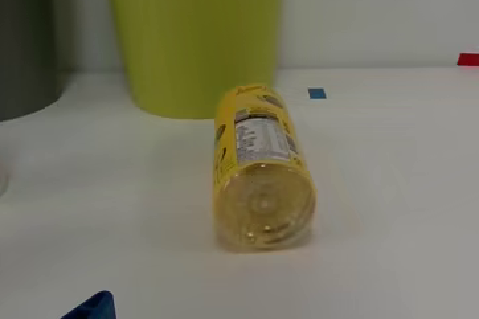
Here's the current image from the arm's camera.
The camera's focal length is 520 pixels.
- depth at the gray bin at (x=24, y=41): 50.4 cm
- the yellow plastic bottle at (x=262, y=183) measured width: 5.8 cm
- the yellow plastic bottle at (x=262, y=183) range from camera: 30.9 cm
